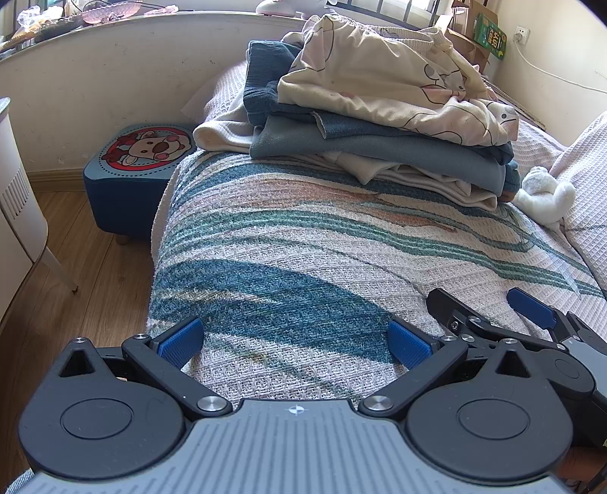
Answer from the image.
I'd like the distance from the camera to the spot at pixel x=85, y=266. It's 0.555 meters away.
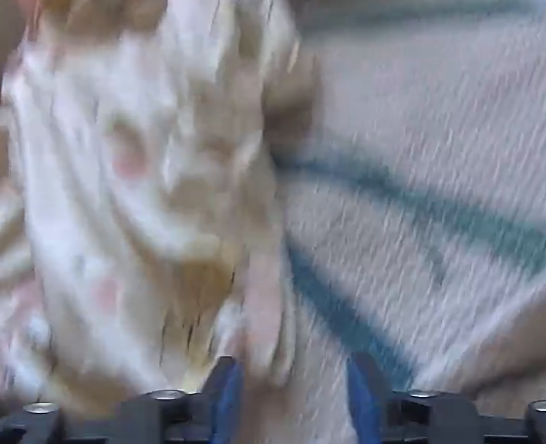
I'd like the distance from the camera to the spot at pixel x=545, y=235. It's 0.235 meters away.
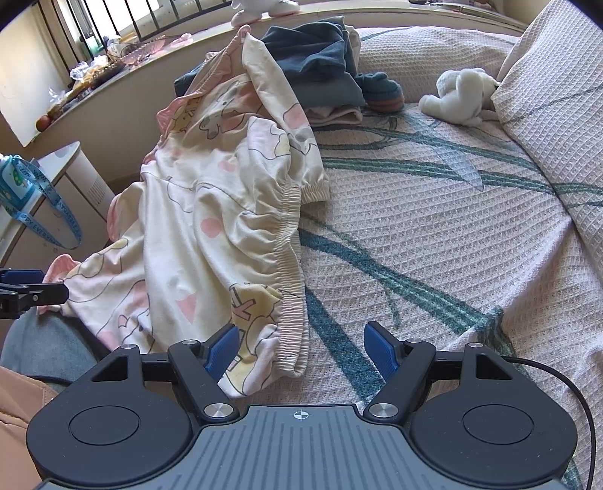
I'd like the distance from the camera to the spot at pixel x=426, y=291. It's 0.208 meters away.
